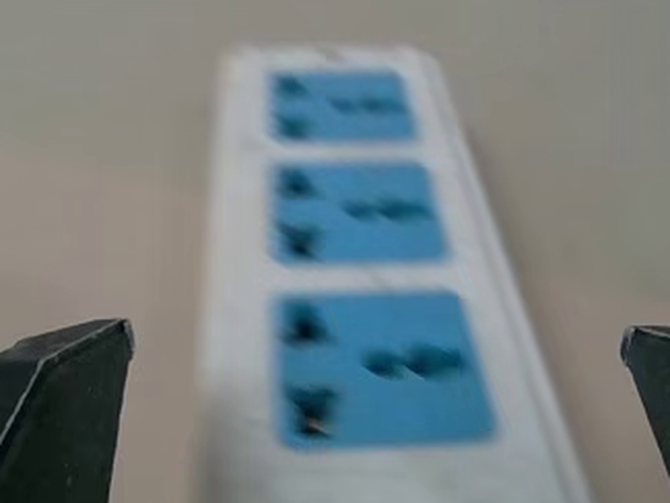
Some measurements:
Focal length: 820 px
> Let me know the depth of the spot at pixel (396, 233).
Around 16.6 cm.
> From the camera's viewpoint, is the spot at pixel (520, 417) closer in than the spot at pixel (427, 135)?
yes
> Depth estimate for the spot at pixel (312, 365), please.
Somewhere near 13.7 cm.
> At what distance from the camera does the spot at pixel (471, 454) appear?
About 12.5 cm from the camera.
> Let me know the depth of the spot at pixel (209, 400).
13.0 cm.
